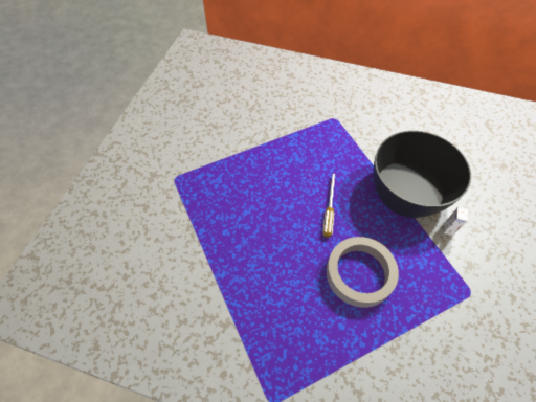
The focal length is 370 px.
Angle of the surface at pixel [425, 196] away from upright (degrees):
90
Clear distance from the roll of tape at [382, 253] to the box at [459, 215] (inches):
4.3
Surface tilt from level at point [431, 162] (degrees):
69
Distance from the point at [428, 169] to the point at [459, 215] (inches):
4.9
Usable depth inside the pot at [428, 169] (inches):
2.5
